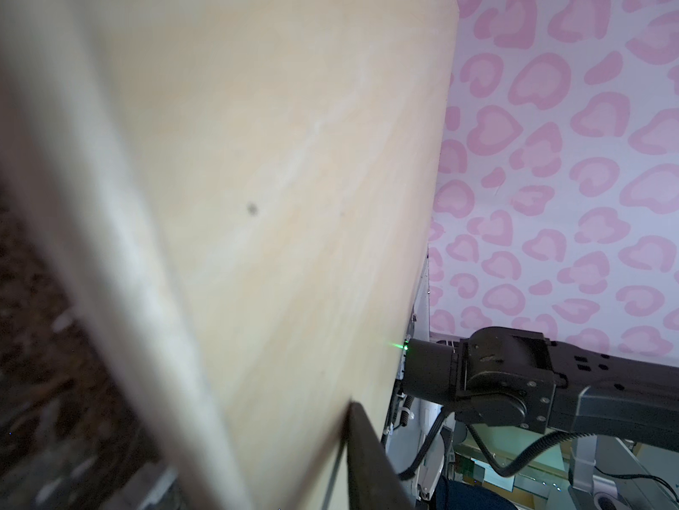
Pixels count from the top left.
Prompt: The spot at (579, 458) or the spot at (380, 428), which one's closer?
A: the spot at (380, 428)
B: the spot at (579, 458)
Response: A: the spot at (380, 428)

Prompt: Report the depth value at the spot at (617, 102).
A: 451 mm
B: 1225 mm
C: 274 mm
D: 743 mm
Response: A: 451 mm

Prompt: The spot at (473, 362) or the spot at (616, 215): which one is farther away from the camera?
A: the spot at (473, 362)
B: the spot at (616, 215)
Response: B: the spot at (616, 215)

